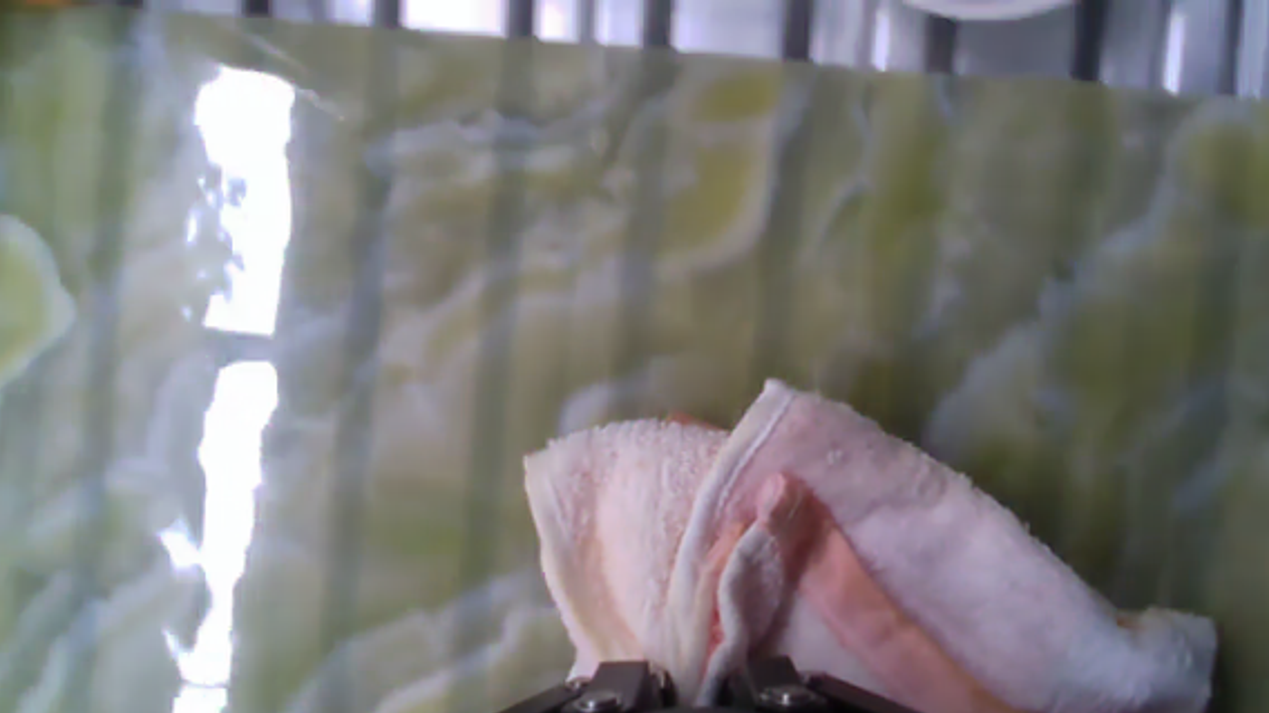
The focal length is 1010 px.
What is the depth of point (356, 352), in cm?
30.2
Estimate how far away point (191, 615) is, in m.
0.31
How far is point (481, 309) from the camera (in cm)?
29.8
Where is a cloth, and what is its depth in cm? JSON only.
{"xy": [738, 512], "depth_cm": 19.4}
